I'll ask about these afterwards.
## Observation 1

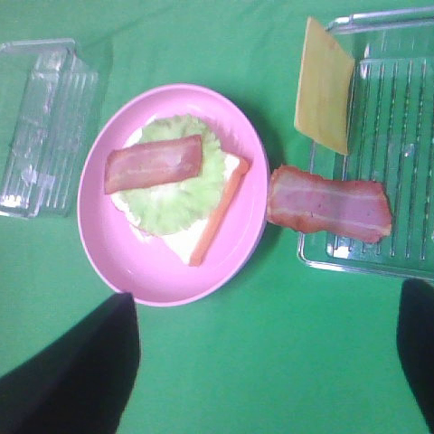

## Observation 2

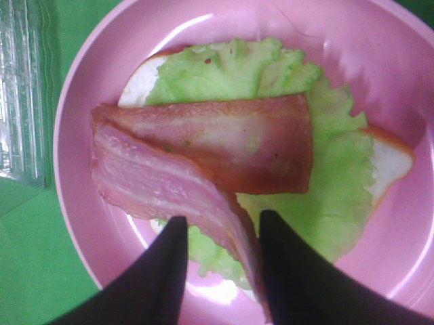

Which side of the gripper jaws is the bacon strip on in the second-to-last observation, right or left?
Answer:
right
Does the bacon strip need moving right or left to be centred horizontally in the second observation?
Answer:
right
